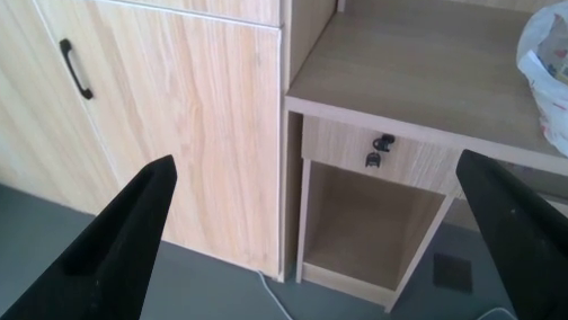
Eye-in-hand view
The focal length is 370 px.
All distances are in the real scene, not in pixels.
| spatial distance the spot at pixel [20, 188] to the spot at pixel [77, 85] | 641 mm. |
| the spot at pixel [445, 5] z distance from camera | 770 mm. |
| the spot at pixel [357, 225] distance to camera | 1015 mm. |
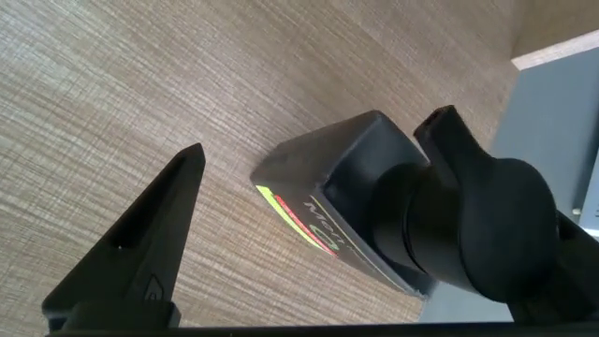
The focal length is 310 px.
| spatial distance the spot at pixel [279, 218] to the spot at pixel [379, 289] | 93 mm. |
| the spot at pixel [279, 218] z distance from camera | 194 mm. |
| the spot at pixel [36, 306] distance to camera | 147 mm. |
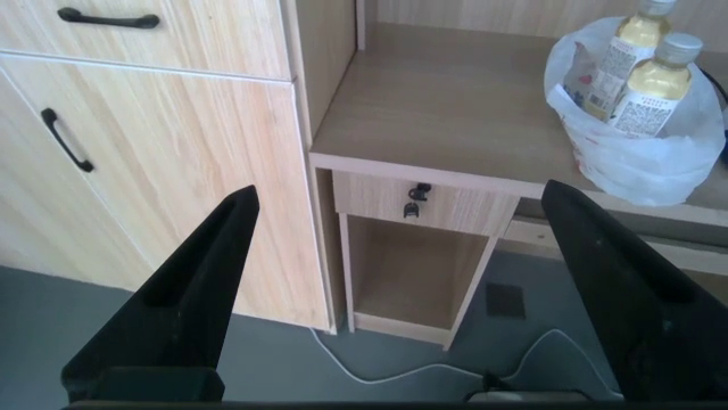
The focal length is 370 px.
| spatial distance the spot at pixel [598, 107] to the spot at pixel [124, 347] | 558 mm. |
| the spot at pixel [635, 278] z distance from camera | 86 mm. |
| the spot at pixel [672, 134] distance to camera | 491 mm. |
